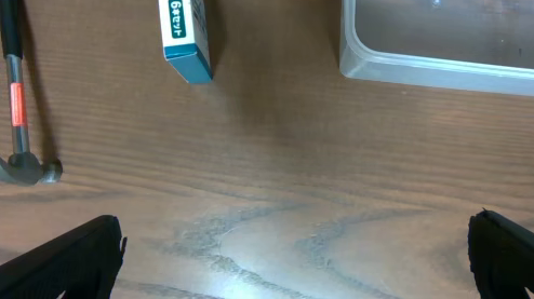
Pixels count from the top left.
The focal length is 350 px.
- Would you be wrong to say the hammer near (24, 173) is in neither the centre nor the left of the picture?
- yes
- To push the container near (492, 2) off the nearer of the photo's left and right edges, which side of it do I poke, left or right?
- left
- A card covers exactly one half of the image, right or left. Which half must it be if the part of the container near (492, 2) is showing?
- left
